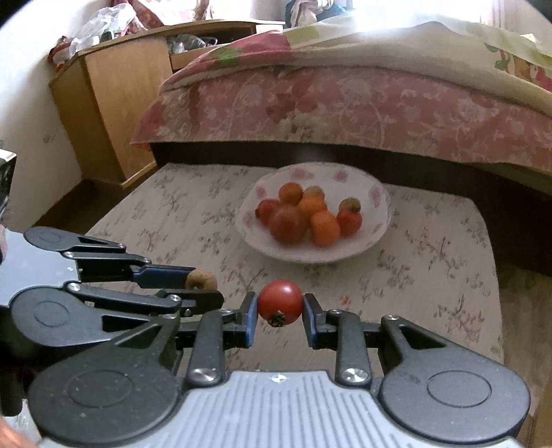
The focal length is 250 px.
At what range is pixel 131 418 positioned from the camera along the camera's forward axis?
0.119 ft

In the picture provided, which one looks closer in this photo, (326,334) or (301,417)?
(301,417)

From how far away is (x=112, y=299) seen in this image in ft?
0.362

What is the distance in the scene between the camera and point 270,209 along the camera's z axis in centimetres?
29.1

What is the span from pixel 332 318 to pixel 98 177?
115.9 centimetres

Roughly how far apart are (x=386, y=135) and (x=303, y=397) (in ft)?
1.105

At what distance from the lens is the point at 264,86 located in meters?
0.345

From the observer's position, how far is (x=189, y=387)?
0.053 meters

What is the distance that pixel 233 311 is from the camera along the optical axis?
0.108 m

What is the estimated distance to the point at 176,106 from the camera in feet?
1.377

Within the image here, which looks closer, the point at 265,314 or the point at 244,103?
the point at 265,314

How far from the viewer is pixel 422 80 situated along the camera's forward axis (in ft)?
0.836

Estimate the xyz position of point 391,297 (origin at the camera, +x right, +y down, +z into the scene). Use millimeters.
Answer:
(107, 55, 222)

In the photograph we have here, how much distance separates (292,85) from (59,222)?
3.920ft

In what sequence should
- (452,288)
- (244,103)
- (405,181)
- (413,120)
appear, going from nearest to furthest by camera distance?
(452,288), (413,120), (405,181), (244,103)

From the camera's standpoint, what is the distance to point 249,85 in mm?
354

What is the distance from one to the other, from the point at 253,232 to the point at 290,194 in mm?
69

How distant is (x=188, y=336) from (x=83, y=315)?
56 mm

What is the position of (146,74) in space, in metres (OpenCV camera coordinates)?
(-0.471, -0.594, 0.696)

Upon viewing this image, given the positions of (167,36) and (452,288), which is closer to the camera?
(452,288)

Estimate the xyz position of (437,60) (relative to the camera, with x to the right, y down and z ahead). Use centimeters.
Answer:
(20.8, -23.3, 22.5)

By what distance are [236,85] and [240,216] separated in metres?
0.237

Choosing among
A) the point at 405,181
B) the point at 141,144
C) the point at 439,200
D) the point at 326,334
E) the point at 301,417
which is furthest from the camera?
the point at 141,144
